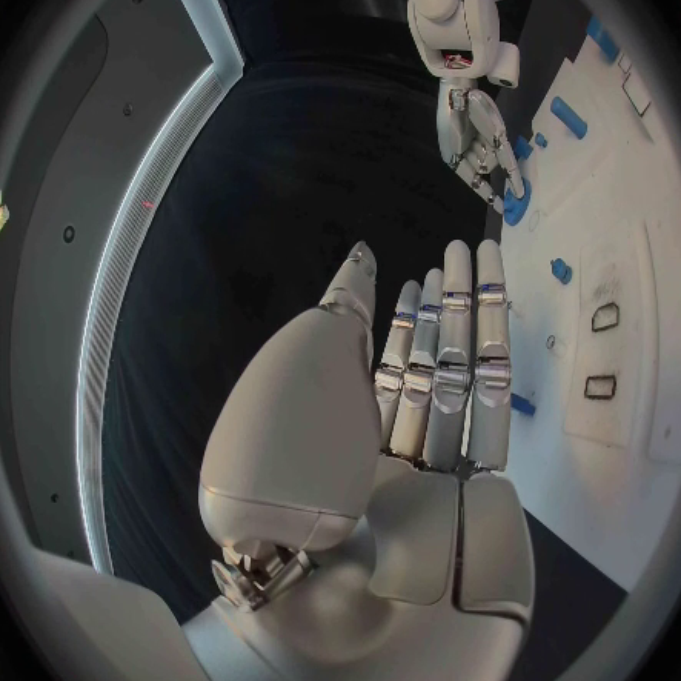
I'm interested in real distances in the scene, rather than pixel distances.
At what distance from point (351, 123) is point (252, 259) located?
626 mm

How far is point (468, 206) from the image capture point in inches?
25.39

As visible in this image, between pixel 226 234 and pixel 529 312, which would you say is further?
pixel 226 234

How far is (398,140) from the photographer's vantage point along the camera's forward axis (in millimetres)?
692

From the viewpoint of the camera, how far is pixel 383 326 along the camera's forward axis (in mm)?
661

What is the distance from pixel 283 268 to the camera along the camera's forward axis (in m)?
0.714

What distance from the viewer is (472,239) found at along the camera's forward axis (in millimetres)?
638

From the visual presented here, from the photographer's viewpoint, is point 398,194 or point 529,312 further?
point 398,194

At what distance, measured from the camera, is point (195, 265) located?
0.768 metres

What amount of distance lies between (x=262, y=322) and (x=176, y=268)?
538 mm

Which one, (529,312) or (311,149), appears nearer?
(529,312)

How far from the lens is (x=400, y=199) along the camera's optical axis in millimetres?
678

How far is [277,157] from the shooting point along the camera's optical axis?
755 millimetres

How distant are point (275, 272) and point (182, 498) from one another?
0.902 metres

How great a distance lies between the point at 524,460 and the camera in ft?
0.421

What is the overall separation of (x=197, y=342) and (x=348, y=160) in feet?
2.724

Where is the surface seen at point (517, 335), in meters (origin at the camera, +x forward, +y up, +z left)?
(0.190, 0.003, -0.202)

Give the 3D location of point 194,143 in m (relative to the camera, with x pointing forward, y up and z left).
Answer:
(0.860, 0.923, 0.879)

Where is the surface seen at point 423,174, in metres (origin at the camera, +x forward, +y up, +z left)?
(0.672, 0.508, -0.315)

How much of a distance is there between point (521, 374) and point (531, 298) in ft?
0.235

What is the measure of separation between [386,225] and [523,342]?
0.598 meters
